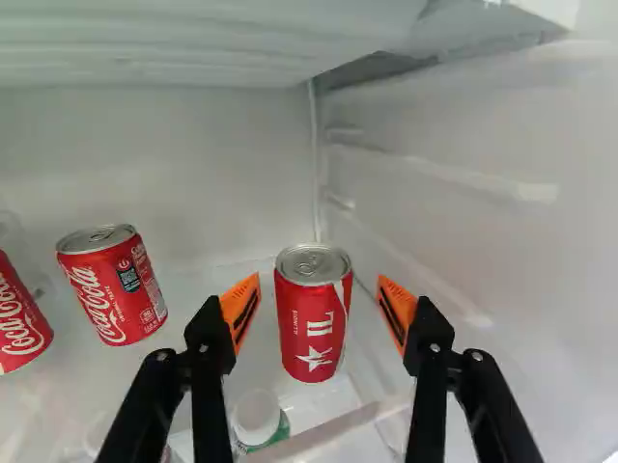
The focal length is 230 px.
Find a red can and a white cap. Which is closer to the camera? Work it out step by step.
Red can: at (312, 323), depth ≈ 15.5 cm
White cap: at (257, 418), depth ≈ 19.3 cm
Comparison: 15.5 < 19.3
Closer: red can
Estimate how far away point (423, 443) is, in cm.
8.0
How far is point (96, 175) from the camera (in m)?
0.268
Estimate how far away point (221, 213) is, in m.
0.338
